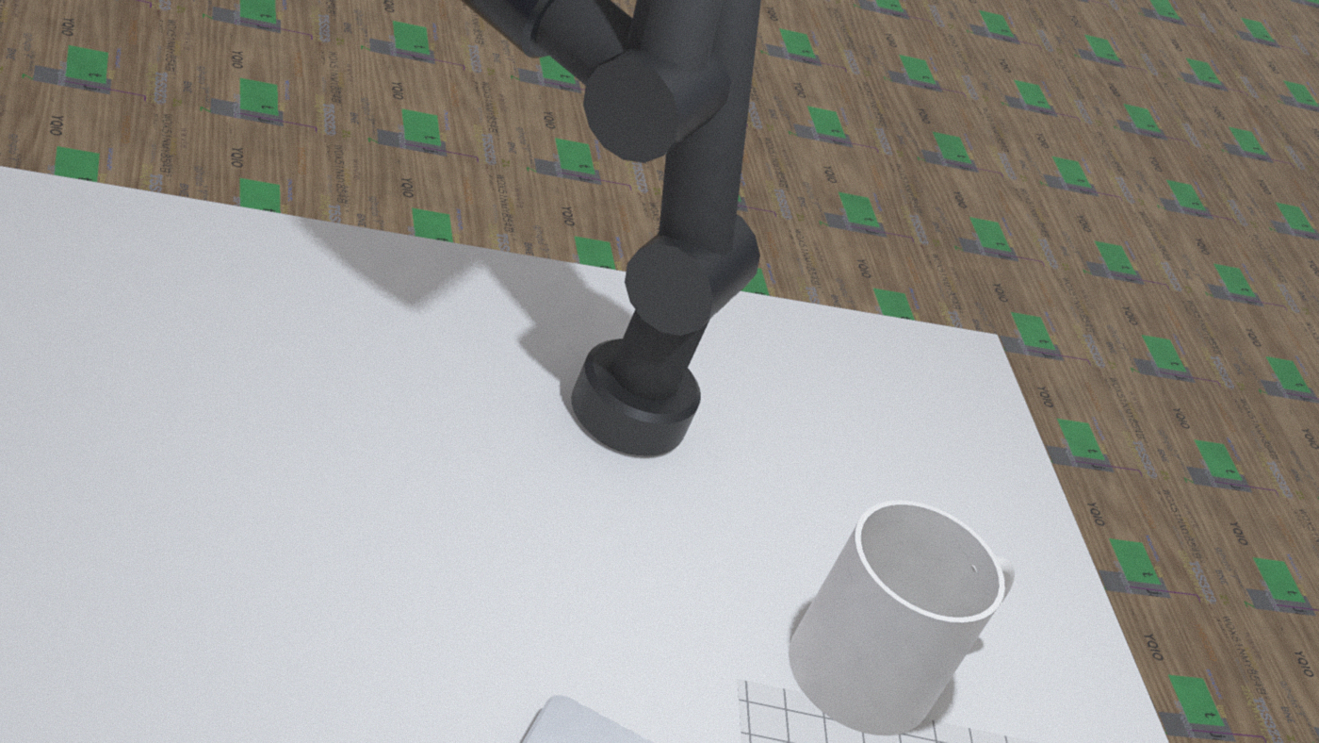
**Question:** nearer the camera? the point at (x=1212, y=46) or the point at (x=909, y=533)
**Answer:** The point at (x=909, y=533) is nearer.

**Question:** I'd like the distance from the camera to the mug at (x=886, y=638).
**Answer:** The mug at (x=886, y=638) sits about 102.7cm away.

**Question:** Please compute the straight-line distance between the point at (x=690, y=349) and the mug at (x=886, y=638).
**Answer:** That's roughly 21.8cm.

